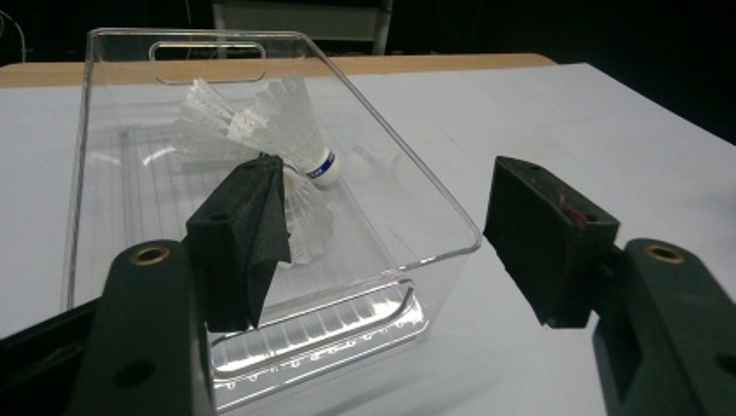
Guess how far pixel <176, 229> is from the lens. 24.1 centimeters
What's the distance to pixel <696, 299> from the camera position? 6.0 centimeters
How far off is pixel <46, 78> from whoever took this picture? 38.1 centimeters
Ranking pixel <183, 255> and pixel <87, 92> by distance from the camera, which comes out farther? pixel <87, 92>
Pixel <479, 21> is how far from the camera? 142.5 centimeters
How far away from the viewer does pixel <596, 25> sit? 89.5 centimeters
